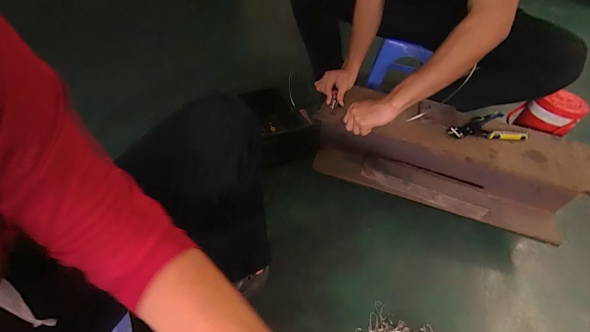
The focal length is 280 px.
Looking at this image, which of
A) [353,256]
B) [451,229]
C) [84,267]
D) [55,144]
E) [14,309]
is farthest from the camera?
[451,229]

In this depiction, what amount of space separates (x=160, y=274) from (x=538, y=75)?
916 millimetres

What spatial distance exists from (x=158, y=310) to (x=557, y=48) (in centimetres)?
92.7

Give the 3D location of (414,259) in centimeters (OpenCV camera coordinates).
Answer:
(30.0, 23.4, 70.8)

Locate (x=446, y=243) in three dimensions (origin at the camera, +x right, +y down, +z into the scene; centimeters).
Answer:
(40.2, 20.6, 74.8)

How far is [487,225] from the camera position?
0.807 metres

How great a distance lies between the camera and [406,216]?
2.591 feet

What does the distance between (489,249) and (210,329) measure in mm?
794

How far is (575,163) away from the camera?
0.698m

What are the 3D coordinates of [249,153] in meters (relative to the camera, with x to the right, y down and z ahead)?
(-0.143, -0.040, 0.892)

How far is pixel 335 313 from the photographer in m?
0.611

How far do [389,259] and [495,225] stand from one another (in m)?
0.364

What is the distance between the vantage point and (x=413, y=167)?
2.835 feet

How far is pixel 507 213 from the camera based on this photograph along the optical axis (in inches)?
32.43

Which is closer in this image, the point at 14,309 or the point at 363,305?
the point at 14,309

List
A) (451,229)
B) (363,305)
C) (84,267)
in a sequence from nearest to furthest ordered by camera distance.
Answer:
1. (84,267)
2. (363,305)
3. (451,229)

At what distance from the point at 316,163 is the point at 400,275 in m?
0.429

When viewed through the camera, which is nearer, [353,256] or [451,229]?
[353,256]

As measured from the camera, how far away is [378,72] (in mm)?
1201

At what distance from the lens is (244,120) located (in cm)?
103.2

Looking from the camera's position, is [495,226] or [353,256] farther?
[495,226]

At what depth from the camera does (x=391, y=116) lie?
0.629 meters

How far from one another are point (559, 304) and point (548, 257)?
0.427 ft
